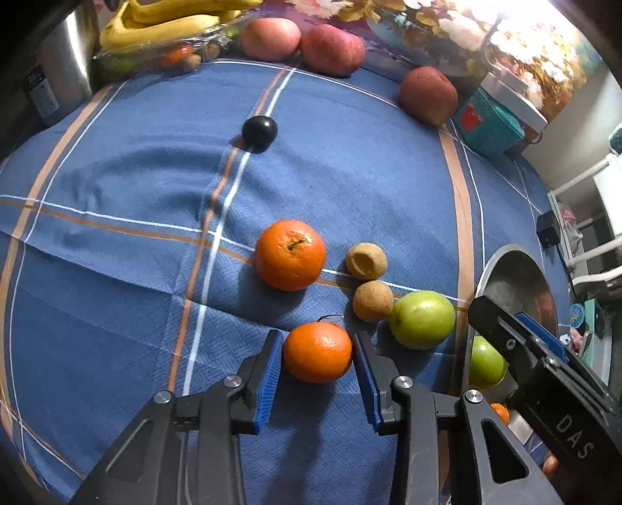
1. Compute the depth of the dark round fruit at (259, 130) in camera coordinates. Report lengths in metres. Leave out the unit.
0.150
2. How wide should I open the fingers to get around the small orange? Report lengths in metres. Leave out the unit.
0.037
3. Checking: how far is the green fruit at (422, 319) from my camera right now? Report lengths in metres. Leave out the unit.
0.130
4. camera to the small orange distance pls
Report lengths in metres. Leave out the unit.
0.108
